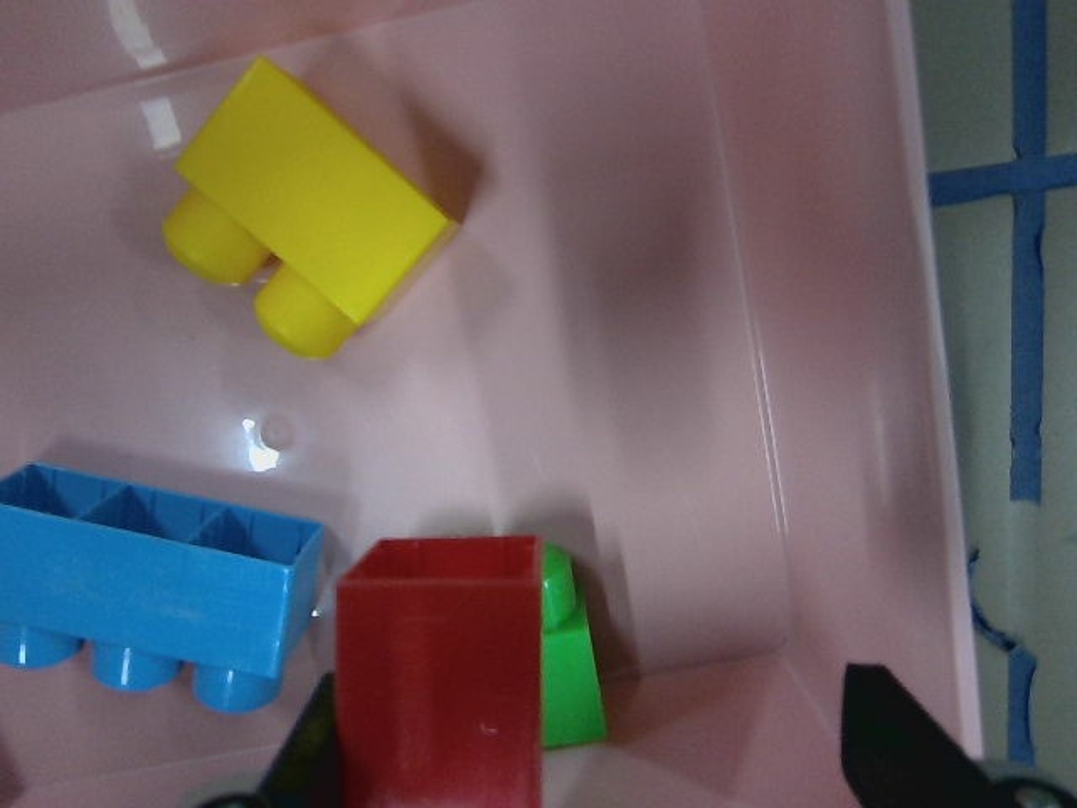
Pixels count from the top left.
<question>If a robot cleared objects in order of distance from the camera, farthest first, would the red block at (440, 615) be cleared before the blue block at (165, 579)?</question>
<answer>no</answer>
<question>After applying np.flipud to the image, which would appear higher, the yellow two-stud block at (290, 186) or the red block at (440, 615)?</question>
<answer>the red block</answer>
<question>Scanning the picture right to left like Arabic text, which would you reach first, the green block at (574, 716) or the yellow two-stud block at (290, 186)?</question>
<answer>the green block</answer>
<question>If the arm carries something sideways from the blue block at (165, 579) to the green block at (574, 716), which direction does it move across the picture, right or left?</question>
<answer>right</answer>
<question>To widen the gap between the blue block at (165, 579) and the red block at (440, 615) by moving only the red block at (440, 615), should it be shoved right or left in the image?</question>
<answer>right</answer>
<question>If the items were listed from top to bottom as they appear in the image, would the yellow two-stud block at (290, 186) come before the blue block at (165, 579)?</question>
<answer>yes</answer>
